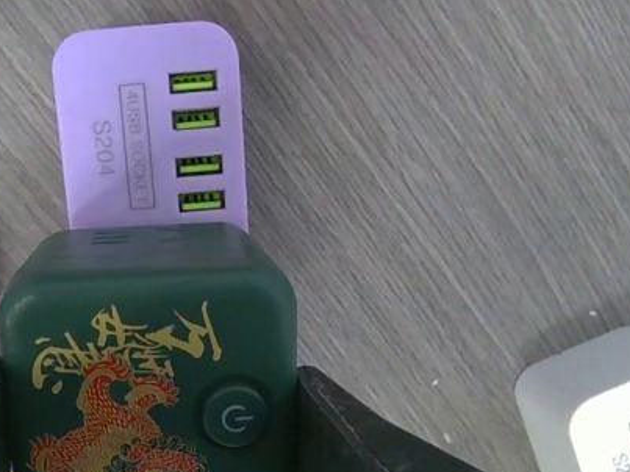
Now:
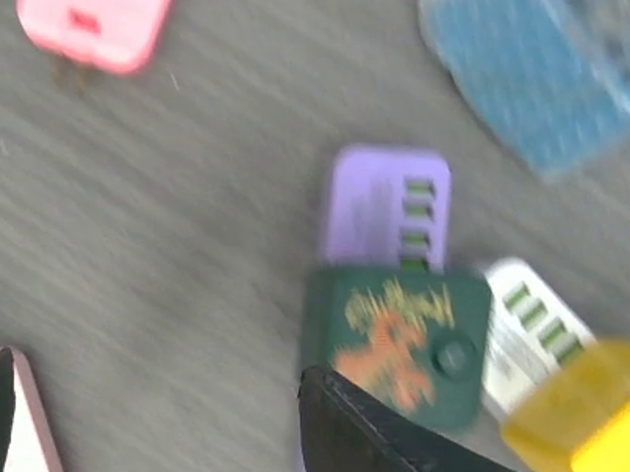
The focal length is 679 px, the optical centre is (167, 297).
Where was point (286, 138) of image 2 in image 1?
[469, 63]
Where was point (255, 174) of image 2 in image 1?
[404, 100]
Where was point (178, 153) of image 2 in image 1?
[310, 25]
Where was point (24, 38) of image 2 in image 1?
out of view
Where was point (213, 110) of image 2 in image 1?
out of view
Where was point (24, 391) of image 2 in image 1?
out of view
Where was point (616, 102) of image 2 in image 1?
out of view
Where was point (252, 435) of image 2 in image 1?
hidden
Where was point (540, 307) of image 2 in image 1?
out of view
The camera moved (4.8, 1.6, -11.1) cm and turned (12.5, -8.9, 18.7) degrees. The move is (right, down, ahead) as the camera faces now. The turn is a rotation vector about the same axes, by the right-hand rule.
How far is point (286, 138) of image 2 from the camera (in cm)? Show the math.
Same point in image 1: (469, 63)
Lens distortion: small
Without the rotation = (469, 63) rotated by (-12.5, 8.9, -18.7) degrees = (507, 106)
Parallax in x = 507 - 286 = 221 px
Pixels from centre = 507 - 167 = 340 px
Depth = (focal length * move right - pixels from centre * move ahead) / parallax = (679 * 4.8 - 340 * (-11.1)) / 221 = (3259.2 - (-3774)) / 221 = 7033.2 / 221 = 31.8 cm
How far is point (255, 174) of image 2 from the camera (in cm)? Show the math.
Same point in image 1: (404, 100)
Lens distortion: small
Without the rotation = (404, 100) rotated by (-12.5, 8.9, -18.7) degrees = (458, 162)
Parallax in x = 458 - 255 = 203 px
Pixels from centre = 458 - 167 = 291 px
Depth = (focal length * move right - pixels from centre * move ahead) / parallax = (679 * 4.8 - 291 * (-11.1)) / 203 = (3259.2 - (-3230.1)) / 203 = 6489.3 / 203 = 32.0 cm
